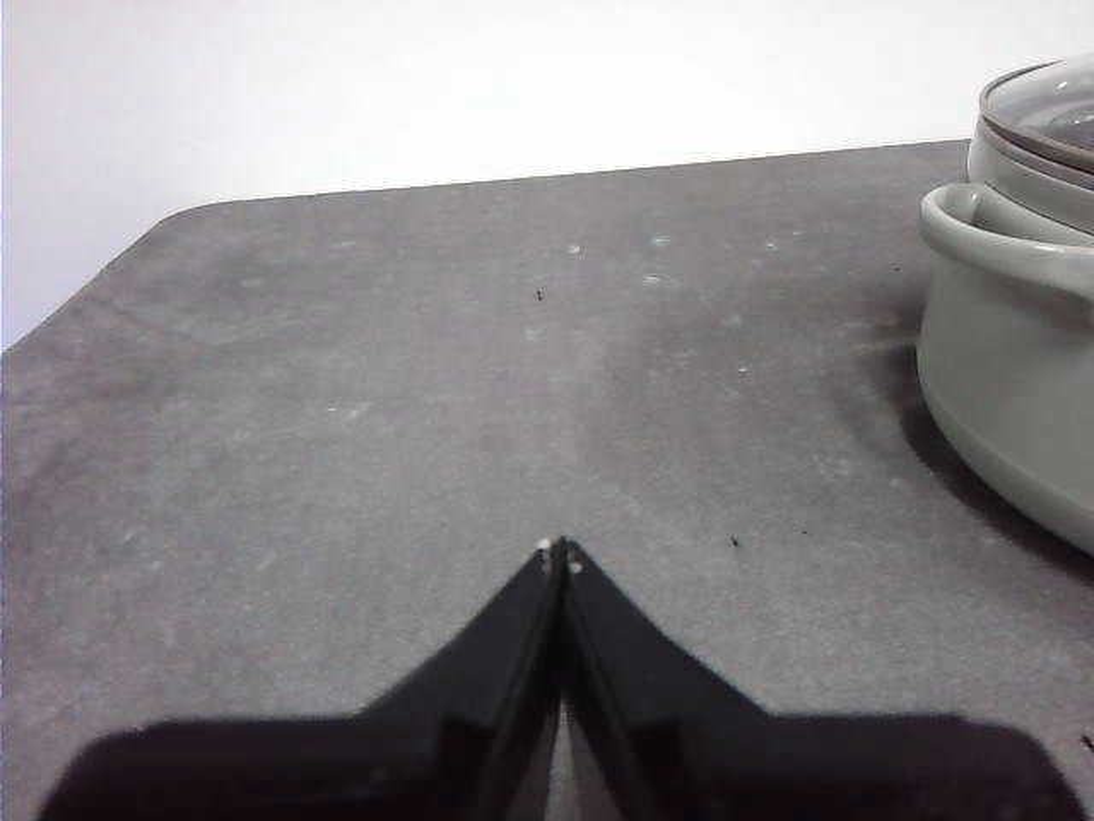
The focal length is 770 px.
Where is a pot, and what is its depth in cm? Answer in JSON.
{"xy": [1009, 320], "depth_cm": 26.2}
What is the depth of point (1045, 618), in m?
0.26
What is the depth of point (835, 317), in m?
0.46
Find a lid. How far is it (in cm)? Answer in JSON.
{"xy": [1038, 106], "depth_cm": 31.8}
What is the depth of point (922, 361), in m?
0.34
